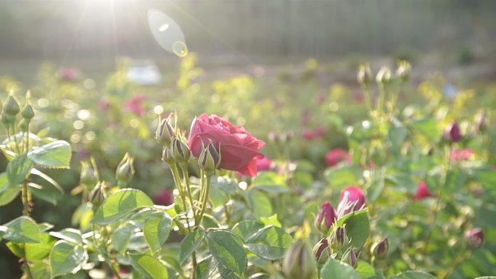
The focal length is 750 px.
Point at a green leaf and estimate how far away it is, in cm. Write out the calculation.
Position in the image: (121, 205)
Edge pixels: (93, 218), (146, 194)
Span in the image = √((146 − 93)² + (218 − 194)²) = 58 px
Actual span ≈ 5.9 cm
Depth = focal length × actual span ÷ span in the image = 750 × 5.9 ÷ 58 = 76.3 cm
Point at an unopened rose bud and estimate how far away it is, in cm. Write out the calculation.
Position in the image: (325, 217)
Edge pixels: (322, 232), (328, 202)
Span in the image = √((328 − 322)² + (232 − 202)²) = 31 px
Actual span ≈ 3.2 cm
Depth = focal length × actual span ÷ span in the image = 750 × 3.2 ÷ 31 = 77.4 cm
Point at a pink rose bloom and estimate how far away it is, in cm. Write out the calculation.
Position in the image: (227, 143)
Edge pixels: (191, 123), (256, 160)
Span in the image = √((256 − 191)² + (160 − 123)²) = 75 px
Actual span ≈ 7.4 cm
Depth = focal length × actual span ÷ span in the image = 750 × 7.4 ÷ 75 = 74.0 cm
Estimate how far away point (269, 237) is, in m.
0.729
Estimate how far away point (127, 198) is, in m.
0.760
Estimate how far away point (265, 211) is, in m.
0.908
